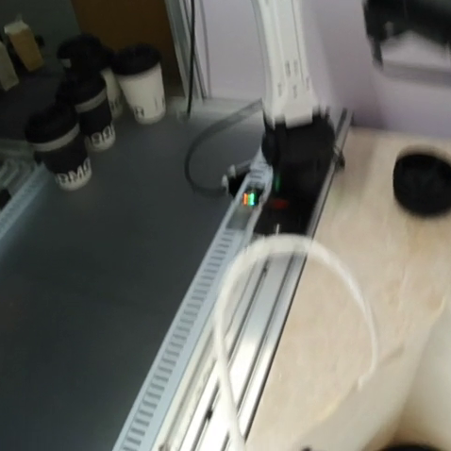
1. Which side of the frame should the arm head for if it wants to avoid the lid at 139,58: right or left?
right
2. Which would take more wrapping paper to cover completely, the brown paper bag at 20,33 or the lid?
the brown paper bag
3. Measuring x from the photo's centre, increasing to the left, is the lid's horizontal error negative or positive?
positive
